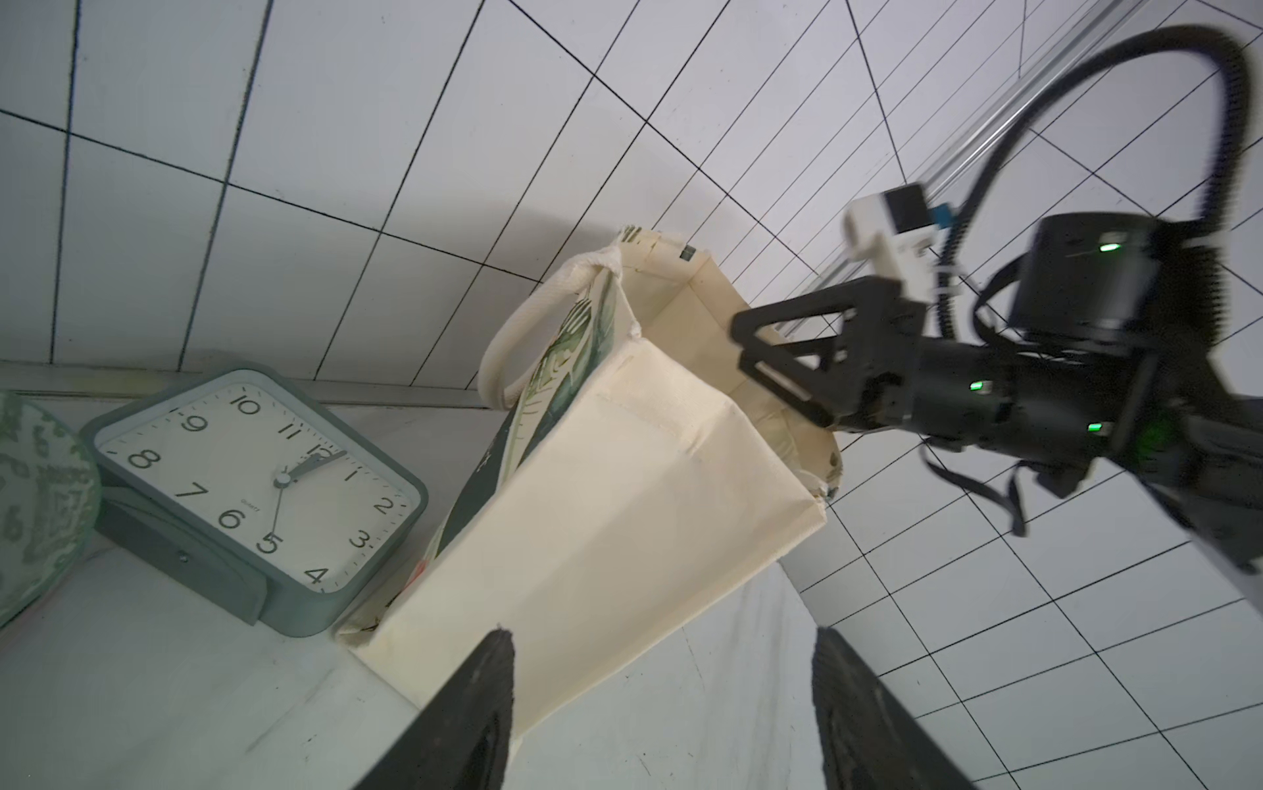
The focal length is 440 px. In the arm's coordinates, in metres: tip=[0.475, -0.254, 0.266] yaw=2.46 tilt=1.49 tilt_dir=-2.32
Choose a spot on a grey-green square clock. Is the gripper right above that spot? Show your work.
Grey-green square clock: at (260, 492)
Going straight down, the gripper lands: below the image
Offset right in the image ≈ -0.116 m
Offset up in the image ≈ 0.131 m
Image right, in the arm's axes = (cos(yaw), sin(yaw)) = (cos(2.46), sin(2.46)) = (-0.777, 0.630)
Image up, in the arm's axes = (-sin(yaw), cos(yaw)) = (-0.630, -0.777)
Move = offset right × image right + offset up × image up = -0.116 × (-0.777, 0.630) + 0.131 × (-0.630, -0.777) = (0.008, -0.175) m
Goal = tip + move = (0.475, -0.254) + (0.008, -0.175) = (0.483, -0.429) m
Distance to move = √(0.008² + (-0.175)²) = 0.175 m
Lined up (within 0.02 m)? 0.175 ≥ 0.02, so no
